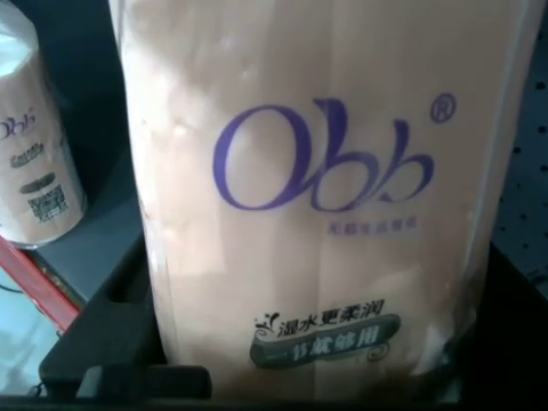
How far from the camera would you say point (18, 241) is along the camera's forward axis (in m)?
0.323

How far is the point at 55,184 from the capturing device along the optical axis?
0.290m

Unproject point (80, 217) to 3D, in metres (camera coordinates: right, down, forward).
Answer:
(-0.178, 0.011, 0.348)

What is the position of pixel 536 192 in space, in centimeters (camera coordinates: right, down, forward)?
(21.6, -1.1, 31.2)

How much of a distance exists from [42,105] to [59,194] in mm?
89

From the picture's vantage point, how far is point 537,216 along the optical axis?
12.66 inches

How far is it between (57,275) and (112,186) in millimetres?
95

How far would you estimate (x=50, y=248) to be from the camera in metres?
0.340

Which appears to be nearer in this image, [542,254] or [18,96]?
[18,96]

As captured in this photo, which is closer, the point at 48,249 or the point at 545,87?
the point at 545,87

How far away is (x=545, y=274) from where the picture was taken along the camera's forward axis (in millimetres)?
345

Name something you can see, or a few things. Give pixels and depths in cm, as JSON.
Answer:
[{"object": "pack", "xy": [2, 126], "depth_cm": 22.0}]

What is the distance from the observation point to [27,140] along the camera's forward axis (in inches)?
9.45

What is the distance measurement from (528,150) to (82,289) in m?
0.386

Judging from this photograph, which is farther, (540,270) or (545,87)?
(540,270)

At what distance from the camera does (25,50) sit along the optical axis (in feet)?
0.699

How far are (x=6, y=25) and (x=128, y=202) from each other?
0.179 metres

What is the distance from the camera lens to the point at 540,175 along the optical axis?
0.303 meters
